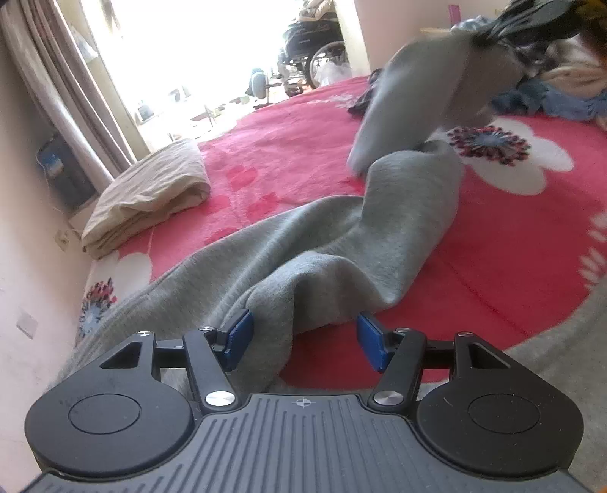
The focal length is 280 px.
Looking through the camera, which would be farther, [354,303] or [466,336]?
[354,303]

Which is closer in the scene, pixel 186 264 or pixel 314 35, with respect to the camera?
pixel 186 264

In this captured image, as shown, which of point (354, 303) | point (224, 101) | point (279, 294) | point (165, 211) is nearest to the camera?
point (279, 294)

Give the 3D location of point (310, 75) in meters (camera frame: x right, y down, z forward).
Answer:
(0.031, -1.261, 1.792)

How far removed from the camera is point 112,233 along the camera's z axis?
1.134ft

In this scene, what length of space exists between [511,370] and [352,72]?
1.986 meters

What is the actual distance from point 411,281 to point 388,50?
5.643ft

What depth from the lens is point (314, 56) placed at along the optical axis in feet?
5.447

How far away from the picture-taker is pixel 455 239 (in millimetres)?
223

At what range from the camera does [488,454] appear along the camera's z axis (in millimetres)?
37

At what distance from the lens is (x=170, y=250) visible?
1.031 feet

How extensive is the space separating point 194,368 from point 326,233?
0.181 m

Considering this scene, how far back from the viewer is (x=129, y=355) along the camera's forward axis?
7.9 centimetres

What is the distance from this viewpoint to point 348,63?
1.632 m

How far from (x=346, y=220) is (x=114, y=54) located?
2144mm

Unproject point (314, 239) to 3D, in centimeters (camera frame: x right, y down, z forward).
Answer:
(0.7, -0.8, 24.0)

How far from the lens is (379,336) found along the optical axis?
0.334ft

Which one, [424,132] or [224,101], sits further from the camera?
[224,101]

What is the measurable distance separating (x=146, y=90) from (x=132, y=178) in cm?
170.6

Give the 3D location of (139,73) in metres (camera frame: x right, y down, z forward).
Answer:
(-1.314, -1.387, 1.628)

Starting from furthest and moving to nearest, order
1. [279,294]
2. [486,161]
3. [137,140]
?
1. [137,140]
2. [486,161]
3. [279,294]

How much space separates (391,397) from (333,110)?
21.20 inches

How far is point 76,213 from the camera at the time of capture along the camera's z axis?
40.89 inches
